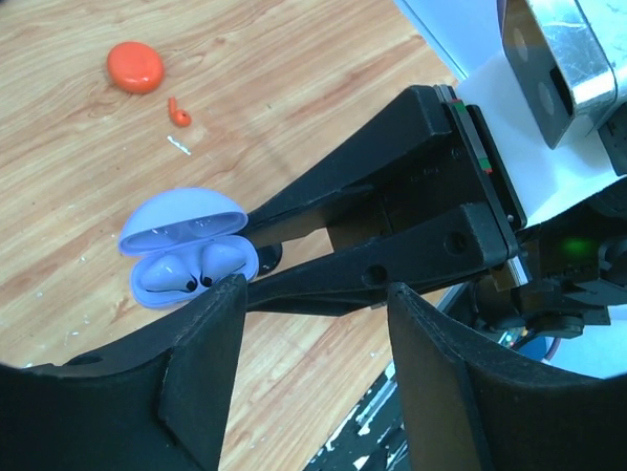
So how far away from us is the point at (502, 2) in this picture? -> Approx. 0.117 metres.
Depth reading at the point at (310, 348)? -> Approx. 0.381 metres.
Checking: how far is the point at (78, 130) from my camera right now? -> Approx. 0.357 metres.
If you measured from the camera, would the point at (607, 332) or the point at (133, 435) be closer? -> The point at (133, 435).
